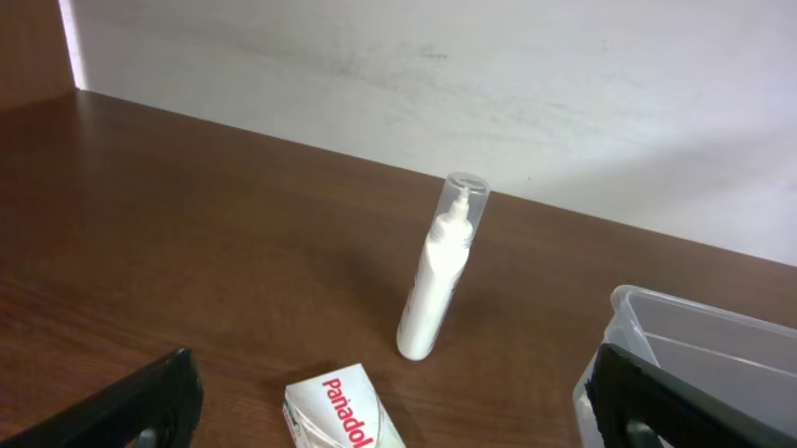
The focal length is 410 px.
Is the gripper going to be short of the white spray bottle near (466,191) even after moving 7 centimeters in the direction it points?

Yes.

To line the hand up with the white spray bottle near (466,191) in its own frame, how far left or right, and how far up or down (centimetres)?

4.2 centimeters right, 2.1 centimeters down.

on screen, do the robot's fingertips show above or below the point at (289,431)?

Above.

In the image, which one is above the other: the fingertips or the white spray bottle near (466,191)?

The white spray bottle near (466,191).

